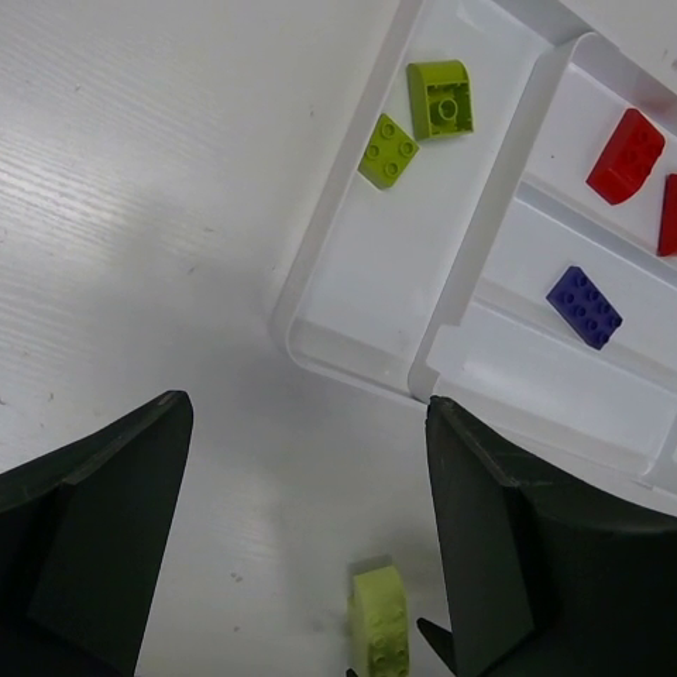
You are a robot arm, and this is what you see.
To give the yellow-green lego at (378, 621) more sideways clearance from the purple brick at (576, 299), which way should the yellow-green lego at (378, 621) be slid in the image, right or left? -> left
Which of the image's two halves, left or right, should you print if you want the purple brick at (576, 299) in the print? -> right
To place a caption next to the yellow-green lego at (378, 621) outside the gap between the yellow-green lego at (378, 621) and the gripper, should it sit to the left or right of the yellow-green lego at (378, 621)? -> right
